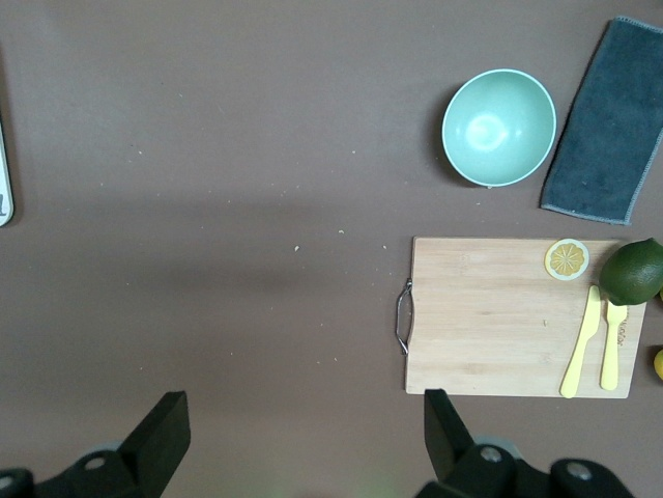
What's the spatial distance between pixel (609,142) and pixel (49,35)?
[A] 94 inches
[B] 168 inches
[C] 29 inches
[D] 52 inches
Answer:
[C]
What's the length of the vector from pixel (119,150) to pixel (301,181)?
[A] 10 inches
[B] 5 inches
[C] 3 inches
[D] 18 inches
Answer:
[A]
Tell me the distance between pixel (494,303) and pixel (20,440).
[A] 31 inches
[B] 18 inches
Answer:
[A]
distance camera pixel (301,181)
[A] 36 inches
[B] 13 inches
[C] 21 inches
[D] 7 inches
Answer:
[C]
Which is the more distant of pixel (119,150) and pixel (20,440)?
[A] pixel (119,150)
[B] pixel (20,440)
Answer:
[B]
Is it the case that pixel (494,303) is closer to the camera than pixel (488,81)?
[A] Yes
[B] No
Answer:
[B]
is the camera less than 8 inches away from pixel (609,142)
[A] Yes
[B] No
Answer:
[B]
